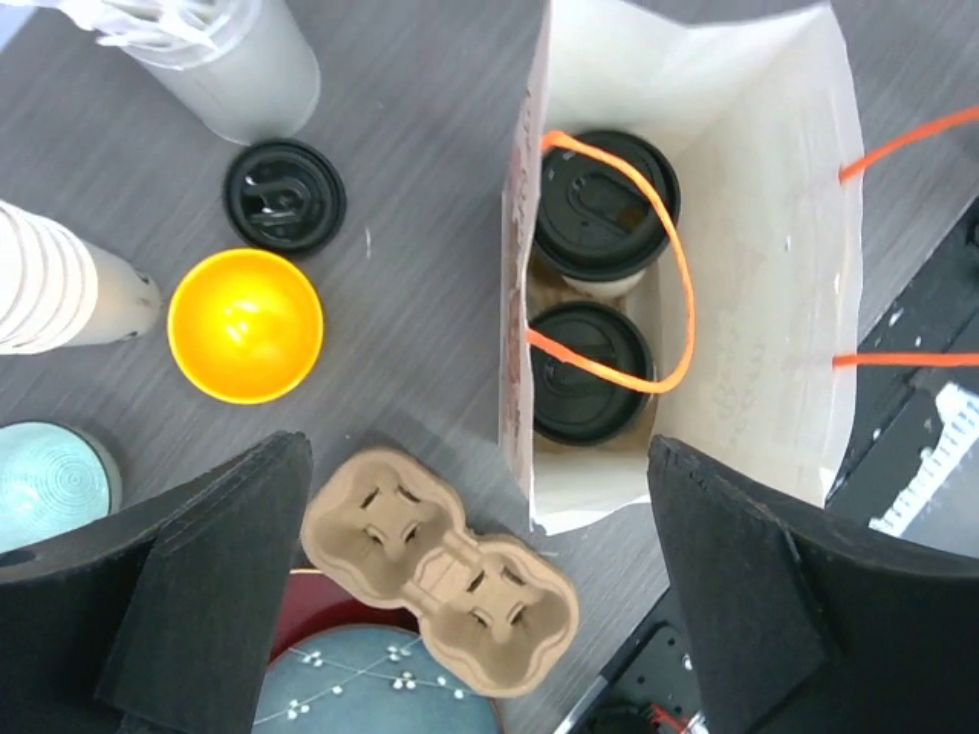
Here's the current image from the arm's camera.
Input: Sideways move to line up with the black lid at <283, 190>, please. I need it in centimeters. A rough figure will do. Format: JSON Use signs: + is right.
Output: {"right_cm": -15}
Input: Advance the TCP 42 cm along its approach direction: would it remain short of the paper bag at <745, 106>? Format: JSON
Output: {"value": false}
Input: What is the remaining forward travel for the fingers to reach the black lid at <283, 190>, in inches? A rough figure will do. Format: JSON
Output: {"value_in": 12}
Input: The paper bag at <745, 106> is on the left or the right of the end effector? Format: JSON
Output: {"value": "right"}
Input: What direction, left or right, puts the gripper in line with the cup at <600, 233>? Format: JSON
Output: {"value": "right"}
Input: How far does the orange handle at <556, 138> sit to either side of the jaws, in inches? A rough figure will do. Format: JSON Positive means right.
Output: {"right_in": 1}
